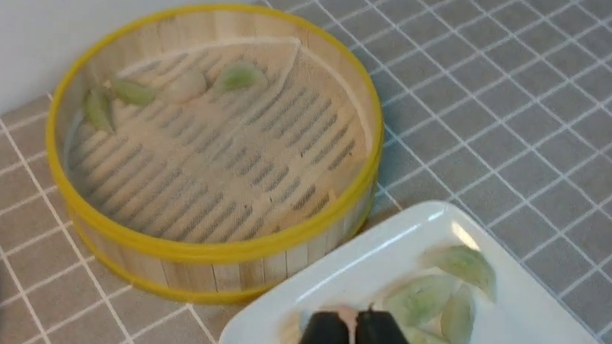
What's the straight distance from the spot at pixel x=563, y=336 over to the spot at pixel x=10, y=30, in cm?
50.5 centimeters
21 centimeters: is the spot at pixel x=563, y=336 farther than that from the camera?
Yes
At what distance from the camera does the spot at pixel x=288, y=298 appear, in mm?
498 millimeters
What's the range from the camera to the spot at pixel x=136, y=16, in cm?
65.3 centimeters
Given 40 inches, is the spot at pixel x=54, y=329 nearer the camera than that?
Yes
